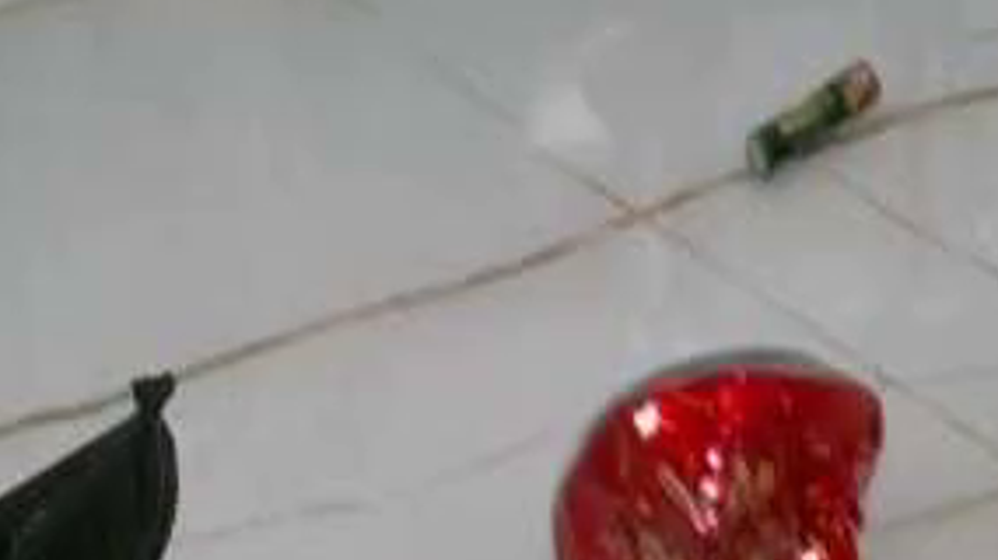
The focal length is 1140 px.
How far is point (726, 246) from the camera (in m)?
0.30
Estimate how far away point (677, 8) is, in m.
0.39
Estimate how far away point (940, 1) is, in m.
0.36
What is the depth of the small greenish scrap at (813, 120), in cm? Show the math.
Real span ~ 4.3 cm
Edges: (748, 163), (877, 78)
Apparent span = sqrt((877 - 748)**2 + (163 - 78)**2) = 154 px
Depth = focal length * real span / apparent span = 1140 * 4.3 / 154 = 31.8 cm
